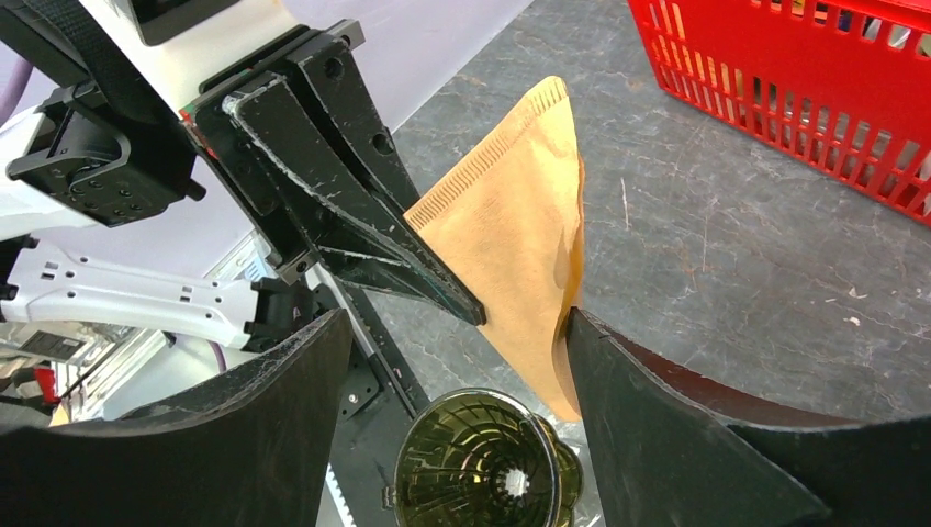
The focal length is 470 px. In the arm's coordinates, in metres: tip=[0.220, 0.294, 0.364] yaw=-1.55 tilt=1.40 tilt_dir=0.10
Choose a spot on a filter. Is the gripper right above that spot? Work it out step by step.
Filter: at (486, 472)
Spot straight below the gripper: (625, 449)
Offset right in the picture ≈ -0.083 m
Offset up in the picture ≈ -0.024 m
Picture right, in the arm's axes = (cos(yaw), sin(yaw)) = (cos(-1.55), sin(-1.55)) = (0.021, -1.000)
Picture up, in the arm's axes = (-sin(yaw), cos(yaw)) = (1.000, 0.021)
Move = offset right × picture right + offset up × picture up = -0.083 × (0.021, -1.000) + (-0.024) × (1.000, 0.021) = (-0.026, 0.082) m
New position = tip + move = (0.220, 0.294) + (-0.026, 0.082) = (0.194, 0.376) m
Distance to move = √((-0.026)² + 0.082²) = 0.086 m
Lined up (within 0.02 m)? 0.086 ≥ 0.02, so no
